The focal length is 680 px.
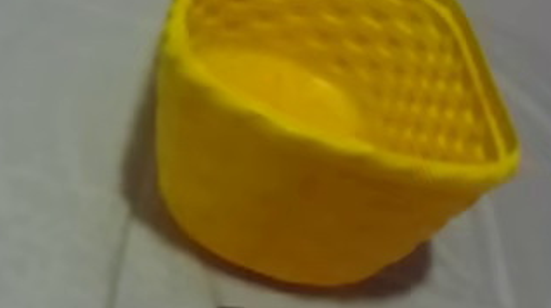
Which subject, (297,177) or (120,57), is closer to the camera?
(297,177)

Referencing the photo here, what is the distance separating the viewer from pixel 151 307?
0.306m

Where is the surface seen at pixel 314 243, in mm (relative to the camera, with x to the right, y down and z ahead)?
(18, 41, 309)

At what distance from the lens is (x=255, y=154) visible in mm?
269

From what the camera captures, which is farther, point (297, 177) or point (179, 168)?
point (179, 168)

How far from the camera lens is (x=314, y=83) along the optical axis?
477mm

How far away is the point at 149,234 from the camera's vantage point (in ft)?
1.107

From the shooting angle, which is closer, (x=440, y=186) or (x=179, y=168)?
(x=440, y=186)

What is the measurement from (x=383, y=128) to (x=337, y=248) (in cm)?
15.4

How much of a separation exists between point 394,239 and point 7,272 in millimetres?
181

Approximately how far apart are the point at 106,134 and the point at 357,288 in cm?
16.6

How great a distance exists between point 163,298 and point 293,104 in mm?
191

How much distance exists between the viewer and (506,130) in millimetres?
329

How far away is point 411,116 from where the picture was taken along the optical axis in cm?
42.6

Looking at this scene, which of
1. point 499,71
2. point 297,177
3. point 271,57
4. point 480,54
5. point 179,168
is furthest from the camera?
point 499,71

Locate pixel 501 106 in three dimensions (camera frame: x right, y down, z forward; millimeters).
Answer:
(120, -26, 343)

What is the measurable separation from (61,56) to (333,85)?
190mm

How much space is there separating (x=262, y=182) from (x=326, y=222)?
0.036 m

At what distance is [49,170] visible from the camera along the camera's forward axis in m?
0.344

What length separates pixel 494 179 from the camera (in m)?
0.291

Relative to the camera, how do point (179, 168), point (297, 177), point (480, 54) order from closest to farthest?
point (297, 177) → point (179, 168) → point (480, 54)

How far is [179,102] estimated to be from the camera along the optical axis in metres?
0.275

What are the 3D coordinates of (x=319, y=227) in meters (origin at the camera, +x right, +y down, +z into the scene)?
(0.020, 0.033, 0.298)
